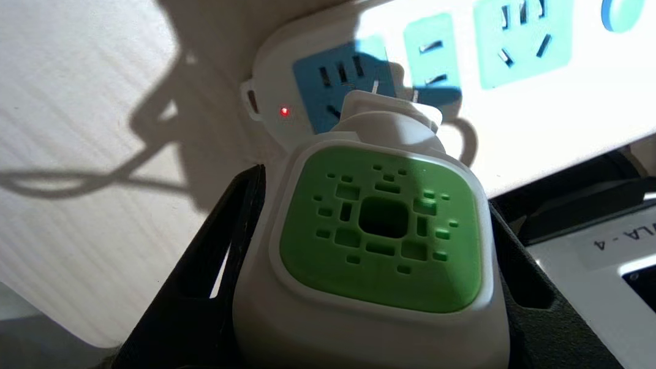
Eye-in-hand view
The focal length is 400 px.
Looking through the camera, the spot at <90, 133> is about 20.0 cm away.
Out of the spot at <266, 267> and the red light near <284, 111>, closest to the camera is the spot at <266, 267>.
The spot at <469, 209> sits 8.4 cm from the camera.
From where the picture was taken, the spot at <384, 80> is about 16.6 cm away.
From the camera, the spot at <175, 246> is more distant than the spot at <237, 42> by 5.9 cm.
